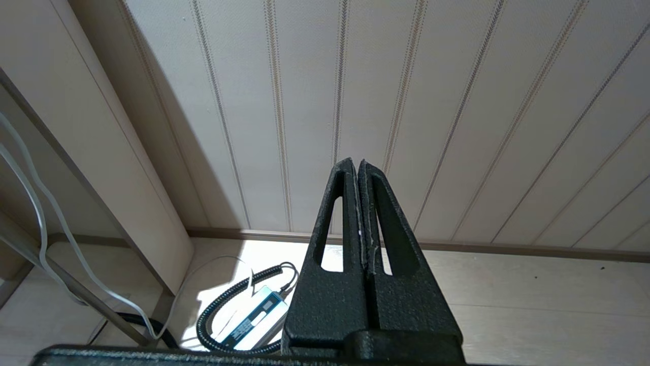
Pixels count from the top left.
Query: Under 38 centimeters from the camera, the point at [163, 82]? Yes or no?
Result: No.
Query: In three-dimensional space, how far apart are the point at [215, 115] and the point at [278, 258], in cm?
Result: approx 36.5 centimeters
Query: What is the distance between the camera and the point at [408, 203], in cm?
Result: Maybe 64.6 centimeters.
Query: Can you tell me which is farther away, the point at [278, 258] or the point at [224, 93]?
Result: It would be the point at [278, 258].
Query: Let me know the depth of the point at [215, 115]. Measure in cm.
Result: I'd estimate 54.4 centimeters.
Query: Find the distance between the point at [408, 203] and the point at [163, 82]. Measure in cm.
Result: Roughly 47.7 centimeters in a straight line.
